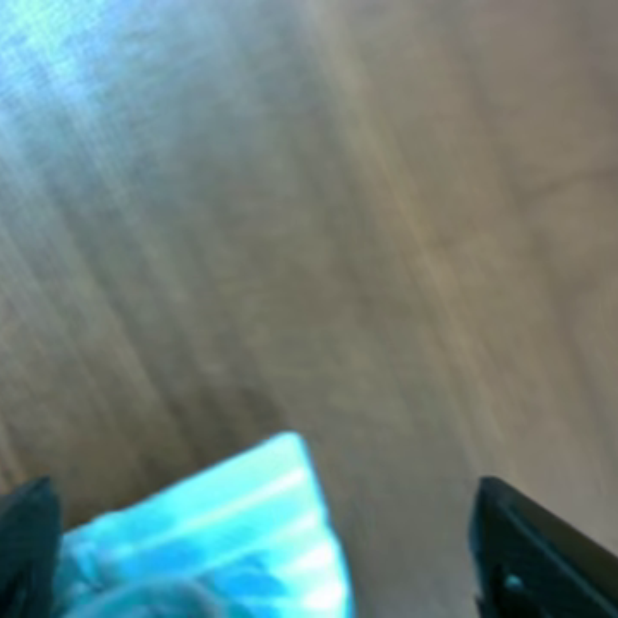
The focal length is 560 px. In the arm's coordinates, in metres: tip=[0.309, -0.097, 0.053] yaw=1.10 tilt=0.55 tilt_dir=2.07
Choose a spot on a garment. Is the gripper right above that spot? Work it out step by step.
Garment: pixel (222, 550)
Where the gripper would land: (191, 428)
Gap right in the picture ≈ 0.004 m
Gap up in the picture ≈ -0.026 m
Picture right, in the arm's axes = (cos(yaw), sin(yaw)) = (cos(1.10), sin(1.10)) = (0.454, 0.891)
Picture up, in the arm's axes = (-sin(yaw), cos(yaw)) = (-0.891, 0.454)
Move = gap right · picture right + gap up · picture up = 0.004 · (0.454, 0.891) + (-0.026) · (-0.891, 0.454) = (0.025, -0.008) m
Goal = tip + move = (0.309, -0.097) + (0.025, -0.008) = (0.334, -0.105) m
Distance to move = √(0.025² + (-0.008)²) = 0.026 m
Lined up (within 0.02 m)? 0.026 ≥ 0.02, so no
